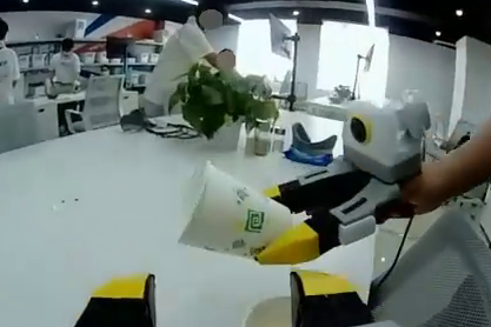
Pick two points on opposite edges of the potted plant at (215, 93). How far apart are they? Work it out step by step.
True span ≈ 31.1 cm
Endpoints: (187, 73), (256, 123)
Span in pixels = sqrt((256 - 187)^2 + (123 - 73)^2) = 85 px
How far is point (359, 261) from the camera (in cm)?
36.8
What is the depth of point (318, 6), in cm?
424.1
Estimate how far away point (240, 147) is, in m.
0.974
